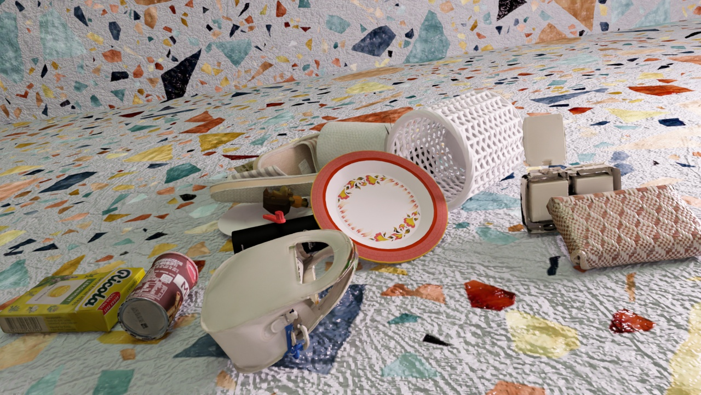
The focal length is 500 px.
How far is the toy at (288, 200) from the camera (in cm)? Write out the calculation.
Opposite edges: (262, 200), (308, 200)
Actual size ≈ 8.7 cm
Size in the image = 308 - 262 = 46 px
Depth = focal length × actual size / size in the image = 500 × 8.7 / 46 = 94.6 cm
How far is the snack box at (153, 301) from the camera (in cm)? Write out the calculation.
Opposite edges: (186, 256), (132, 336)
Actual size ≈ 13.7 cm
Size in the image = √((186 - 132)² + (336 - 256)²) = 97 px
Depth = focal length × actual size / size in the image = 500 × 13.7 / 97 = 70.6 cm
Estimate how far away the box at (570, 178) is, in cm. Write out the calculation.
Opposite edges: (551, 114), (551, 231)
Actual size ≈ 18.6 cm
Size in the image = 231 - 114 = 117 px
Depth = focal length × actual size / size in the image = 500 × 18.6 / 117 = 79.5 cm
